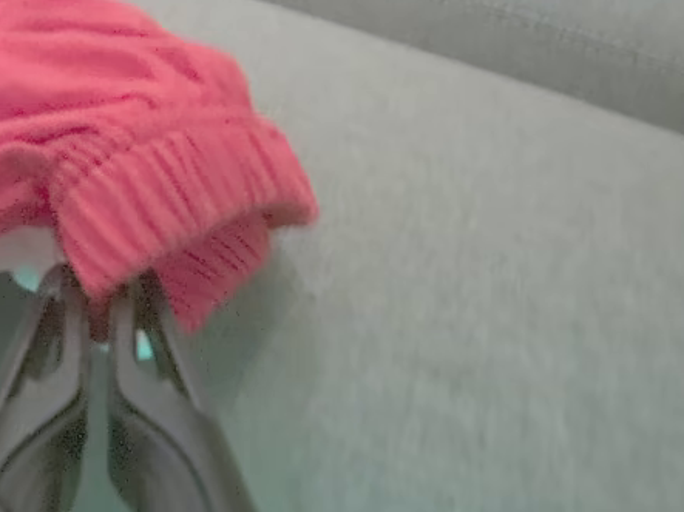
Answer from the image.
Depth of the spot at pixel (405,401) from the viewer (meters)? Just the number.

0.187

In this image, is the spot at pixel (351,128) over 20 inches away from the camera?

Nope.

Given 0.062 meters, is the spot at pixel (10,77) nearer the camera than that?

Nope.

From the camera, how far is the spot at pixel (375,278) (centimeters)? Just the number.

21.3

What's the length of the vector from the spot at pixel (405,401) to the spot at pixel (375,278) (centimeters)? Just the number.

3.8

